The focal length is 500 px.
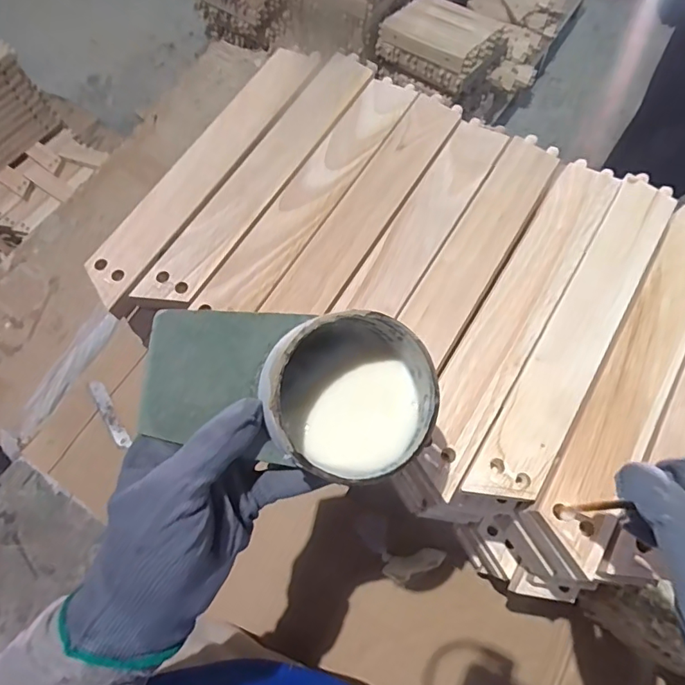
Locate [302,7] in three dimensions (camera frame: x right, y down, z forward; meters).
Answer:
(-0.123, -1.027, 1.518)

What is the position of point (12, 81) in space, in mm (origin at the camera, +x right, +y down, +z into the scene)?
(-844, -667, 1268)

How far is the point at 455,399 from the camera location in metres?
0.336

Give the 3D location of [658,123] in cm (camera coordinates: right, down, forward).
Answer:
(55.6, -38.5, 87.2)

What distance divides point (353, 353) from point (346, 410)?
3.2 centimetres

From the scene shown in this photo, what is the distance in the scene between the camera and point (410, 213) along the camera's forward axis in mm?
398

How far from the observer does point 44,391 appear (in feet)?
2.066

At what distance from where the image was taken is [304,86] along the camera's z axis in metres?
0.463

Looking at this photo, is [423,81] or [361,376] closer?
[361,376]

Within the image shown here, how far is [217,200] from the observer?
40.8 centimetres

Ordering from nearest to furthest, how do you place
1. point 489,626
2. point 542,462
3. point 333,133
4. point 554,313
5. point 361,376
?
point 361,376 → point 542,462 → point 554,313 → point 333,133 → point 489,626

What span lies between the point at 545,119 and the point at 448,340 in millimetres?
1711

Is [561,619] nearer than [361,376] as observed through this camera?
No

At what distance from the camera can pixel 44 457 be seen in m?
0.585

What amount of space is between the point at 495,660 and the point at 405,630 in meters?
0.093

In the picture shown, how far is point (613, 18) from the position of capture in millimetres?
2105

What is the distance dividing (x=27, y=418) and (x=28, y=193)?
946mm

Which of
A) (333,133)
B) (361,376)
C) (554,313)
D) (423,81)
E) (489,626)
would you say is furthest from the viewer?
(423,81)

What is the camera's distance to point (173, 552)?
221 mm

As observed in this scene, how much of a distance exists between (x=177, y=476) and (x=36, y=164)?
146.6 centimetres

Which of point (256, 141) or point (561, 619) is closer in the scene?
point (256, 141)

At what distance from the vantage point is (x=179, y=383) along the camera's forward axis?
0.251m

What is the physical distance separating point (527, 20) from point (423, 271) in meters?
1.897
